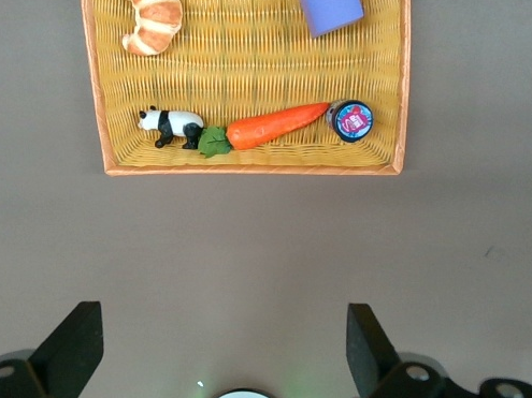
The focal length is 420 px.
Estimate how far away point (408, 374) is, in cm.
10.4
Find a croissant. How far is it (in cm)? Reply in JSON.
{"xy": [157, 5], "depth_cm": 51.8}
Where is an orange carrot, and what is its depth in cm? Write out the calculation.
Position in the image: (248, 133)
Edges: (228, 138), (323, 114)
Span in the image = √((323 − 228)² + (138 − 114)²) = 98 px
Real span ≈ 13.3 cm
Distance from the camera = focal length × real span / span in the image = 420 × 13.3 / 98 = 57.0 cm
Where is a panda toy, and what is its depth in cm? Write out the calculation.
Position in the image: (184, 123)
Edges: (139, 124), (200, 133)
Span in the image = √((200 − 139)² + (133 − 124)²) = 62 px
Real span ≈ 8.7 cm
Distance from the camera = focal length × real span / span in the image = 420 × 8.7 / 62 = 58.9 cm
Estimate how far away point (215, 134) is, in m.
0.564
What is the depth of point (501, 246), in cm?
62.5
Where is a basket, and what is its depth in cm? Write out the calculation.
Position in the image: (243, 58)
Edges: (88, 56), (408, 56)
Span in the image = 408 − 88 = 320 px
Real span ≈ 39.7 cm
Distance from the camera = focal length × real span / span in the image = 420 × 39.7 / 320 = 52.1 cm
